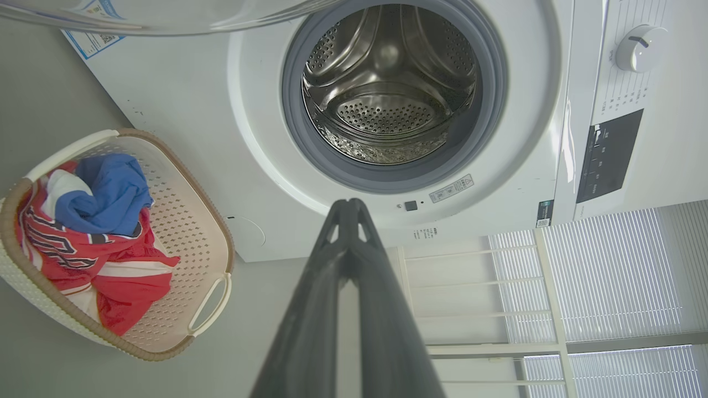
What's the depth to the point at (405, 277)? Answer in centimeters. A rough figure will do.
Approximately 200 cm.

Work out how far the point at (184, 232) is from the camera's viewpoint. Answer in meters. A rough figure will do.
Approximately 0.51 m.

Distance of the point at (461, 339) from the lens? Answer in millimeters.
Approximately 1787 mm.

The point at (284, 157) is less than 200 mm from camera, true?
No.

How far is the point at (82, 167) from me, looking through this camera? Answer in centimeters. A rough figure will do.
Approximately 33 cm.

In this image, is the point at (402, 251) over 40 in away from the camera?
Yes.

